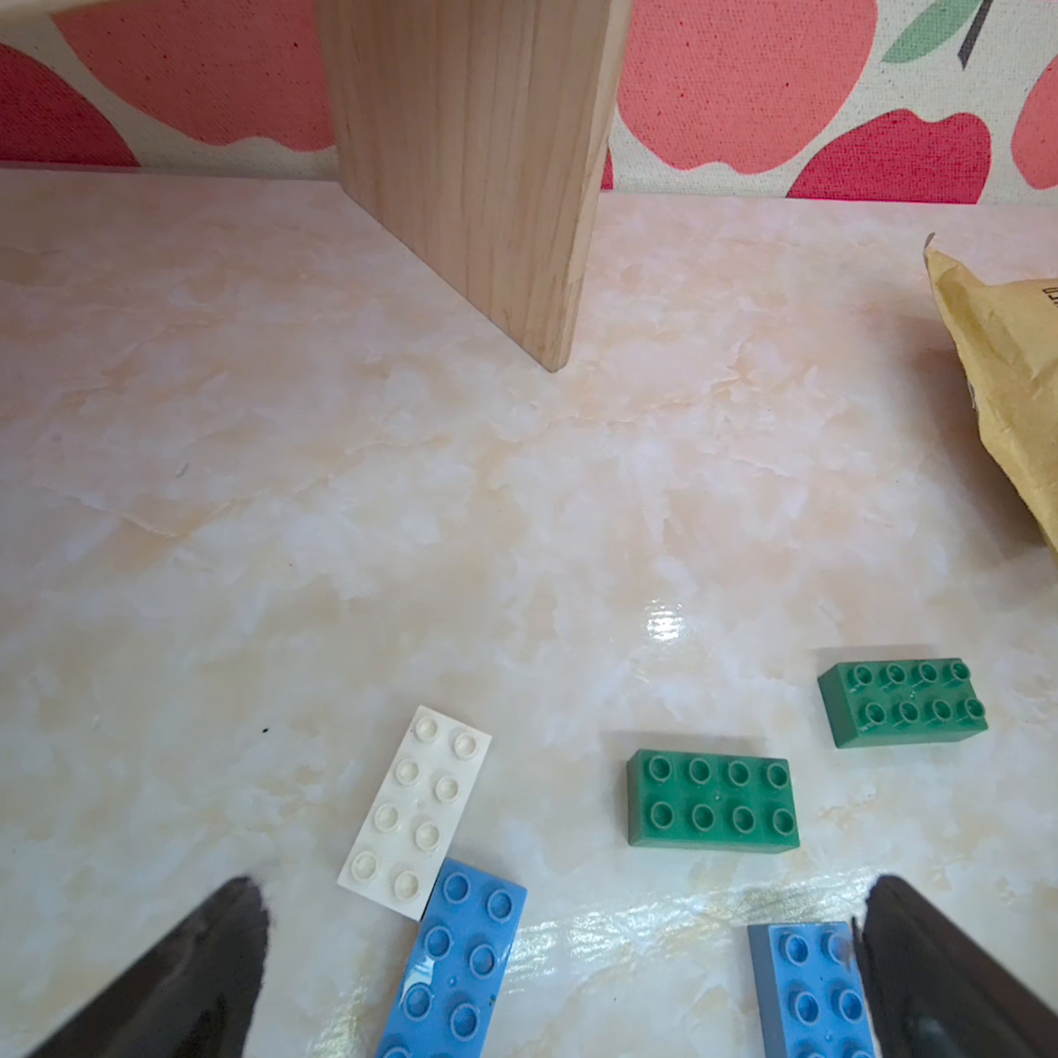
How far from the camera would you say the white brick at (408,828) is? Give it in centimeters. approximately 22.5 cm
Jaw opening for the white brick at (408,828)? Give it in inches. approximately 1.2 in
